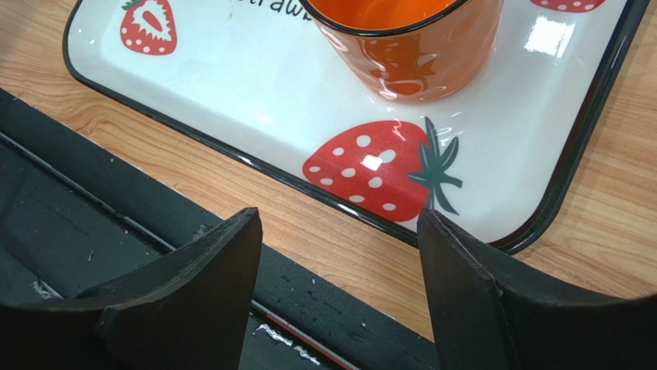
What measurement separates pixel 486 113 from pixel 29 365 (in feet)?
0.682

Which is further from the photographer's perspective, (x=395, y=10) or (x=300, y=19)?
(x=300, y=19)

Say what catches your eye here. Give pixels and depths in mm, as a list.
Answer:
- tray [229, 75]: 265 mm

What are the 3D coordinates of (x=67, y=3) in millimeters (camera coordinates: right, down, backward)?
(-220, -153, -335)

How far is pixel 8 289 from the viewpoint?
29.3cm

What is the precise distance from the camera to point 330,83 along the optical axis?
0.240m

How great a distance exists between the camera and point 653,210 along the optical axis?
180 mm

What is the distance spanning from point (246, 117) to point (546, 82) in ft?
0.572

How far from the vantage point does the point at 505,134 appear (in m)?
0.203

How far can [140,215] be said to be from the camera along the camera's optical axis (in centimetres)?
28.5

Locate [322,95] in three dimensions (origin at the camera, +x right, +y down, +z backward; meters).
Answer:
(-0.004, -0.055, -0.241)

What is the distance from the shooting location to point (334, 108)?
237 millimetres

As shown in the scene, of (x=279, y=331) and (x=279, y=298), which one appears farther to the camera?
(x=279, y=298)

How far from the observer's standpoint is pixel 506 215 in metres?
0.193

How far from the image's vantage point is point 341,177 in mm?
225

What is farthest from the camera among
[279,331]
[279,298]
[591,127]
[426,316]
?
[279,298]

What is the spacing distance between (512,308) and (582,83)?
16.8 cm

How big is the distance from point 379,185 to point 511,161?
0.228 feet
